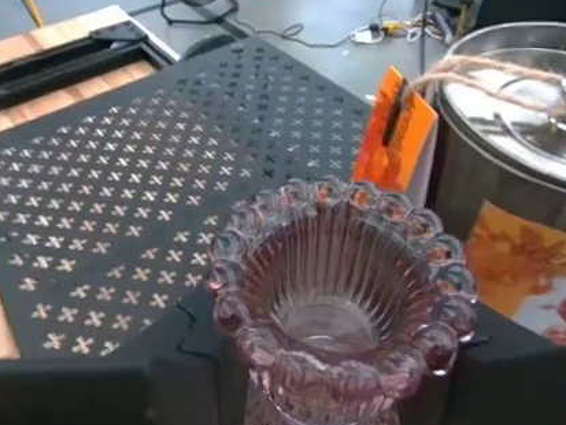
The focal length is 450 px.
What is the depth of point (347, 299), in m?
0.086
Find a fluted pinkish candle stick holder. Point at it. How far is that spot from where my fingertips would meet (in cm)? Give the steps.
Where the fingertips would meet: at (312, 266), depth ≈ 10.9 cm
Fluted pinkish candle stick holder: at (340, 289), depth ≈ 8.6 cm
Forward = object depth - fingertip depth = 8.6 - 10.9 = -2.3 cm
Right of the fingertips ≈ 0.3 cm
Down from the fingertips ≈ 0.1 cm
Straight-line distance = √(forward² + right² + down²) = √((-2.3)² + 0.3² + 0.1²) = 2.3 cm
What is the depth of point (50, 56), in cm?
56.4
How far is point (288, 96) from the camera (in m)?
0.276
